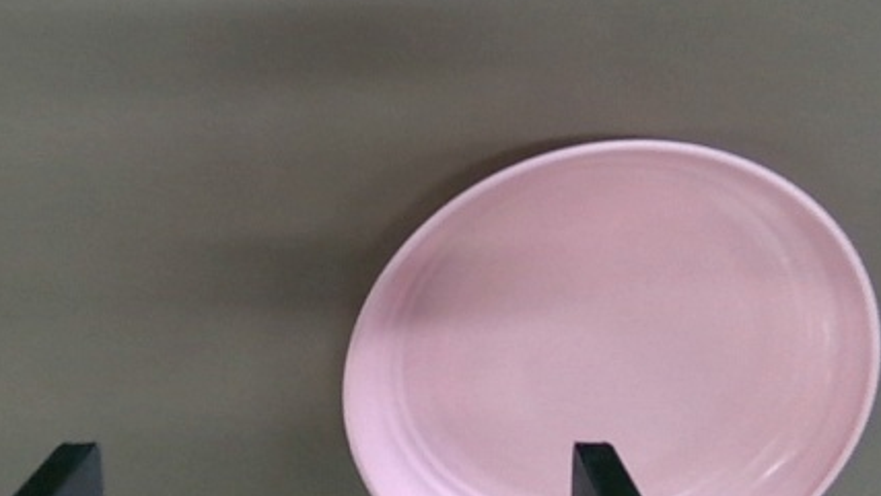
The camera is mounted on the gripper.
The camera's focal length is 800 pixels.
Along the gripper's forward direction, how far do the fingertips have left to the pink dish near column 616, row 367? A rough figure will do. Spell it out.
Fifteen centimetres.
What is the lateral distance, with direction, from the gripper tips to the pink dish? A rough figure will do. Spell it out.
Ten centimetres right.
